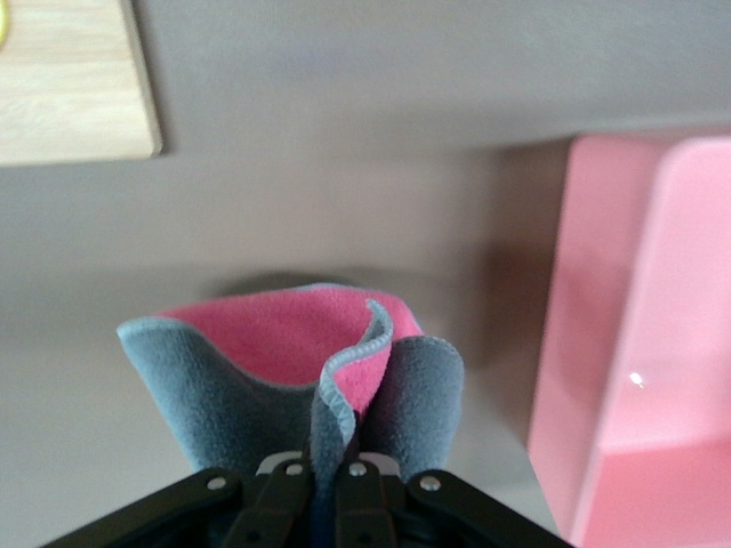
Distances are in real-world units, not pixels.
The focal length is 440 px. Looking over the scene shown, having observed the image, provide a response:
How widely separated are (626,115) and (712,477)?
0.339 m

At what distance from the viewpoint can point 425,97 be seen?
278mm

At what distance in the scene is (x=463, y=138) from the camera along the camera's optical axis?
0.291m

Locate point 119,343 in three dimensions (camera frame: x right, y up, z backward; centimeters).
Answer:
(-18.6, -5.0, -32.8)

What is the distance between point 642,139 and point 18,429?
485mm

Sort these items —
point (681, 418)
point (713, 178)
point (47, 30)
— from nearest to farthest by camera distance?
point (47, 30) < point (713, 178) < point (681, 418)

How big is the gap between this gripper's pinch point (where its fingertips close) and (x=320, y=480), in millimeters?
42

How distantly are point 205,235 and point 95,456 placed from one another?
22.6cm

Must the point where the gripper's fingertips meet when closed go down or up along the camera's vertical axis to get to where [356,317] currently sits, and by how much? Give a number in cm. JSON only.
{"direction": "up", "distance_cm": 3.6}

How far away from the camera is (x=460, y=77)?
275mm

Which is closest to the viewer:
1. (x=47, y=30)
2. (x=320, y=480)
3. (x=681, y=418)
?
(x=320, y=480)

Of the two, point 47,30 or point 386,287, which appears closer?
point 47,30

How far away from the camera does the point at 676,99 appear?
0.294 metres

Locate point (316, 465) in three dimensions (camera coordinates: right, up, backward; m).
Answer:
(-0.014, -0.052, -0.120)

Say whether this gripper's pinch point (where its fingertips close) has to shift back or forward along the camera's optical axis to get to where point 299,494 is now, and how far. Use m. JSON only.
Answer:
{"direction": "back", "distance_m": 0.058}

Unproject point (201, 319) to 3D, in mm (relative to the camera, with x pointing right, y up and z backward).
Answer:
(-92, -24, -244)

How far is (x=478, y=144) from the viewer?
293 millimetres

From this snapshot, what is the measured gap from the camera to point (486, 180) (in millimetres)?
304

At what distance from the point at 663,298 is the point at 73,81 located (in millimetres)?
441

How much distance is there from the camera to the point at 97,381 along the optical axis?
339 millimetres

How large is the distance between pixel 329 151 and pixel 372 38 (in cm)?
7.1

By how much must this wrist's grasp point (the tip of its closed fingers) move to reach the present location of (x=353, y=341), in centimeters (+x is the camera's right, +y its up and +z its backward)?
(0.3, 2.3, -8.3)

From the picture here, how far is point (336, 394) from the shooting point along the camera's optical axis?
4.94 inches

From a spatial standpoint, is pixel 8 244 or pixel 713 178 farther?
pixel 713 178

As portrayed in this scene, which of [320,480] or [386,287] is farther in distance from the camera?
[386,287]

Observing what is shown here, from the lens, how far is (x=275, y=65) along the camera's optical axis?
0.262 meters

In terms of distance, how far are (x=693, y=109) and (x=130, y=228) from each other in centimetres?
38.9
